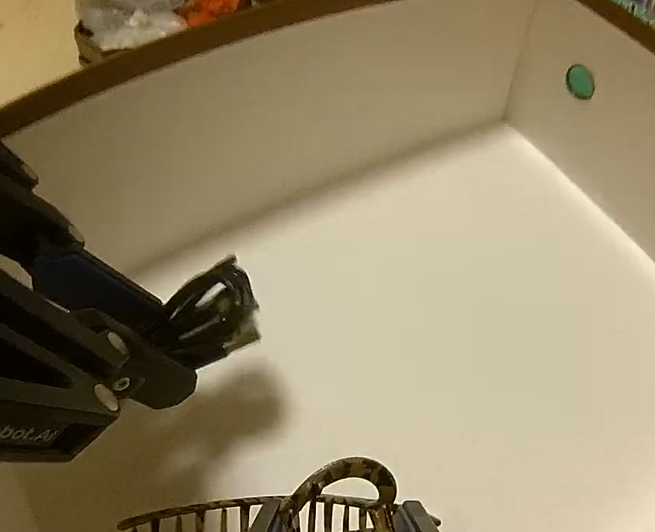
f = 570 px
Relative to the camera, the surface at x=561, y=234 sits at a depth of 27.9 centimeters.
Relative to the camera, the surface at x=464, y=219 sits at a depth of 28.2 centimeters.
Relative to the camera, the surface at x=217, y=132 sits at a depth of 24.3 centimeters.
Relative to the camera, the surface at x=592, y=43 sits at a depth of 26.9 centimeters.
